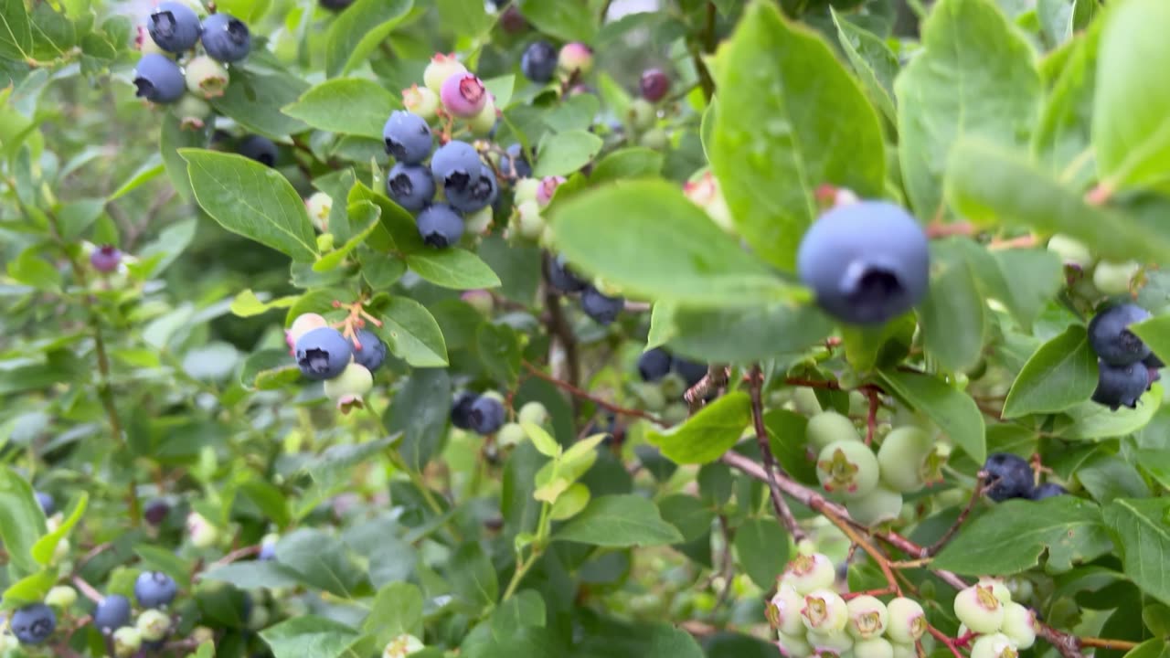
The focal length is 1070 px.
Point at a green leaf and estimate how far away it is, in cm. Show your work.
Position in the image: (663, 249)
Endpoints: (557, 208), (803, 295)
Apparent size = sqrt((803 - 557)^2 + (295 - 208)^2) = 261 px
Actual size: about 3.0 cm
Depth = focal length * actual size / apparent size = 1070 * 3.0 / 261 = 12.3 cm
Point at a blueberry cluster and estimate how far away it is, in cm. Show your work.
Position in the image: (869, 467)
Endpoints: (809, 448), (937, 479)
Apparent size = sqrt((937 - 809)^2 + (479 - 448)^2) = 132 px
Actual size: about 2.5 cm
Depth = focal length * actual size / apparent size = 1070 * 2.5 / 132 = 20.3 cm
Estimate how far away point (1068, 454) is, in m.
0.246
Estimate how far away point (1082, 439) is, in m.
0.244
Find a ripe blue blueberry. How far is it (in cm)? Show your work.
Position in the image: (865, 261)
Endpoints: (797, 254), (929, 270)
Apparent size = sqrt((929 - 797)^2 + (270 - 254)^2) = 133 px
Actual size: about 1.6 cm
Depth = focal length * actual size / apparent size = 1070 * 1.6 / 133 = 12.9 cm
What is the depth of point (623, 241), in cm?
12.4
